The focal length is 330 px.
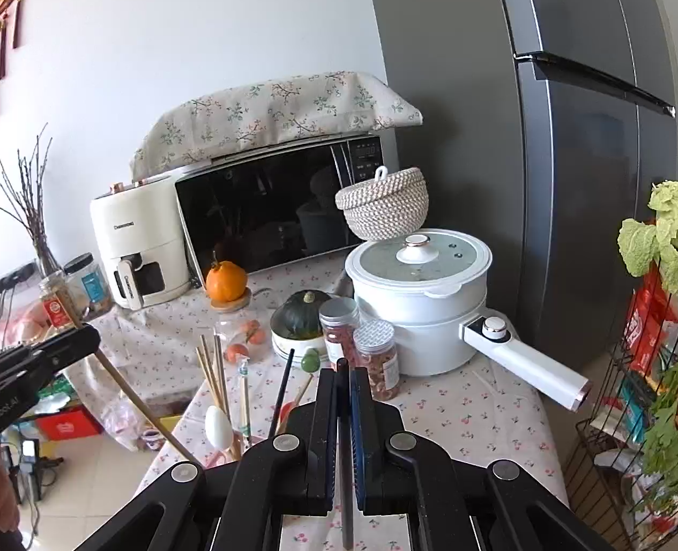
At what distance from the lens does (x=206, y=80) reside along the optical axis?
0.79 metres

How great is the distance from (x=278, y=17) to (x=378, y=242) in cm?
78.1

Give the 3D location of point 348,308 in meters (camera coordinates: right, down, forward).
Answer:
(0.013, 0.048, 0.475)

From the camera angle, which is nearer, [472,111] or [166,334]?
[472,111]

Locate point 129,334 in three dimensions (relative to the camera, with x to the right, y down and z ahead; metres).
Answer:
(-0.524, 0.139, 0.695)

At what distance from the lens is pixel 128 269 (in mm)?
616

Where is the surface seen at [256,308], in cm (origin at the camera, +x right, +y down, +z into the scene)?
(-16.1, 6.3, 62.8)

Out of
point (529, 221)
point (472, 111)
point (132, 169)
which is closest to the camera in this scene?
point (132, 169)

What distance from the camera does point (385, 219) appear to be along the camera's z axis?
1.797 ft

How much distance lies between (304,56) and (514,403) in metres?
1.02

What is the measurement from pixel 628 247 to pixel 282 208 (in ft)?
2.02

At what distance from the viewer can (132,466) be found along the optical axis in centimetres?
72.4

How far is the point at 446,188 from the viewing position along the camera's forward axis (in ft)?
2.63

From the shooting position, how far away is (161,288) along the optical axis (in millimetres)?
713

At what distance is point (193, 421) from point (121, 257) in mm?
427

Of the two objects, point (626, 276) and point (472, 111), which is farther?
point (626, 276)

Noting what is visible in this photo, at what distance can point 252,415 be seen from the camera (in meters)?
0.49

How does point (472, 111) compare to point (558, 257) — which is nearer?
point (558, 257)

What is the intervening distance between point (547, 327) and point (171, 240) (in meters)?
0.87

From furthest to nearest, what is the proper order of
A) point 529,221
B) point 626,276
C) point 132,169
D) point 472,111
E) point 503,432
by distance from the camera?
point 626,276 → point 472,111 → point 529,221 → point 132,169 → point 503,432

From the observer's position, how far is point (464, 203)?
2.429 feet

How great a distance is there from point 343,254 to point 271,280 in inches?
7.31

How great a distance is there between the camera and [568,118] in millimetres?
427
